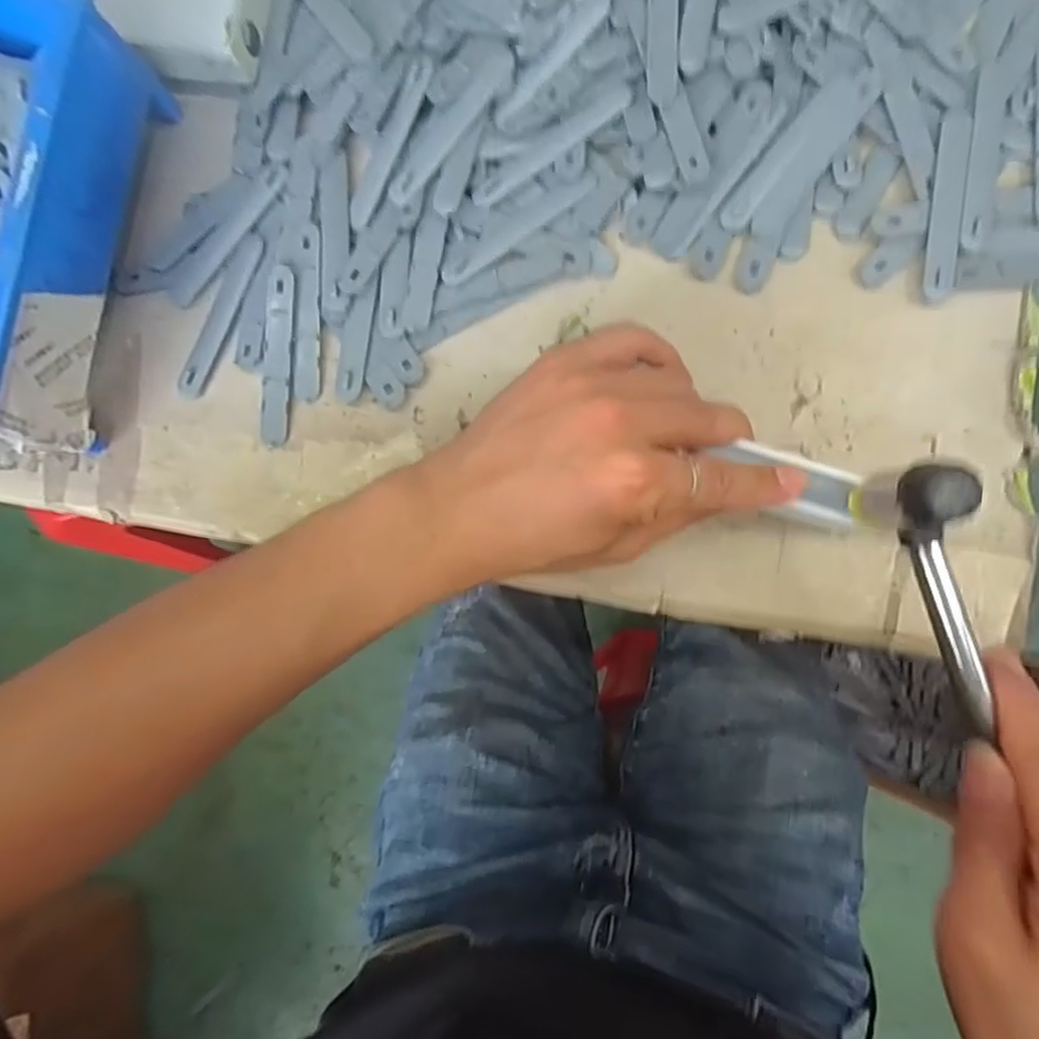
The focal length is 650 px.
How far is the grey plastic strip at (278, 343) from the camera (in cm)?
35.0
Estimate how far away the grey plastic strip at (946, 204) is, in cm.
32.7
